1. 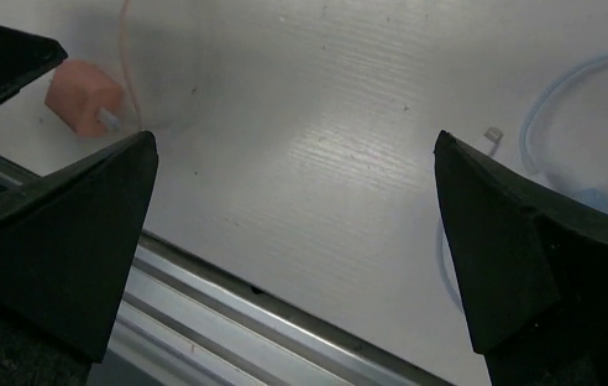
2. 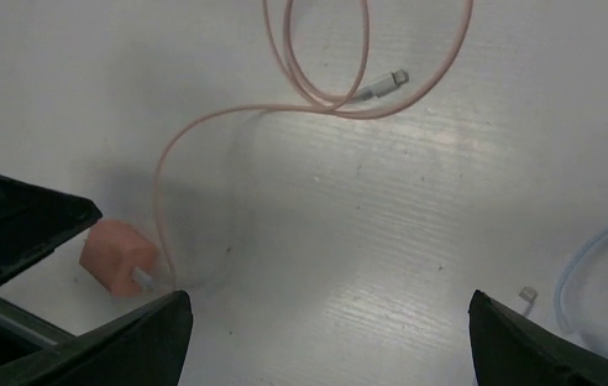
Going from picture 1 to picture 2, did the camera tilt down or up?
up

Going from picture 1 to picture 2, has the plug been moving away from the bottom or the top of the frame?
the top

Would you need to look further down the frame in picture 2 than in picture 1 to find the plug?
yes

